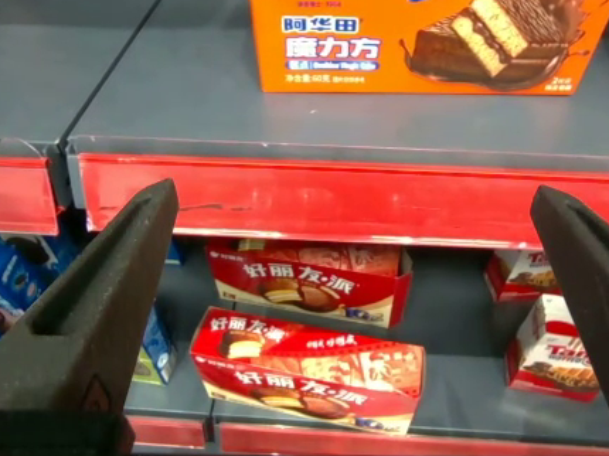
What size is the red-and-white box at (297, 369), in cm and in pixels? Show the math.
True size ≈ 24.2 cm
Endpoints: (192, 350), (420, 393)
Size in the image = √((420 - 192)² + (393 - 350)²) = 232 px
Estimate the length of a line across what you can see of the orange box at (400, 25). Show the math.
True size ≈ 17.8 cm
Endpoints: (254, 25), (605, 25)
Size in the image = 605 - 254 = 351 px
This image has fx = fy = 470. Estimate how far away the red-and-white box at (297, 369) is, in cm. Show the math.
Distance = focal length × true size / size in the image = 470 × 24.2 / 232 = 49.0 cm
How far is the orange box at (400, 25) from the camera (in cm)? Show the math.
Distance = focal length × true size / size in the image = 470 × 17.8 / 351 = 23.8 cm
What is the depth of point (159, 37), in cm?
31.3
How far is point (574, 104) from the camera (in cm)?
26.0
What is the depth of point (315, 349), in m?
0.488
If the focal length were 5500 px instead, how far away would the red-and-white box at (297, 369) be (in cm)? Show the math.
Distance = focal length × true size / size in the image = 5500 × 24.2 / 232 = 573.7 cm
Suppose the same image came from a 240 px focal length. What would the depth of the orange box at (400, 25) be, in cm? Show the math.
Distance = focal length × true size / size in the image = 240 × 17.8 / 351 = 12.2 cm
